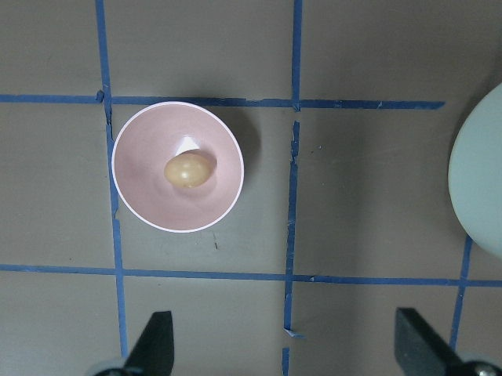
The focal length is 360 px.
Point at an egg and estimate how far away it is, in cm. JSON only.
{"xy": [189, 170], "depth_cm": 43.5}
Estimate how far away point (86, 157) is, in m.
0.477
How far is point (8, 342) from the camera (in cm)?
54.6
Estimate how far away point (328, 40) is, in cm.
43.4
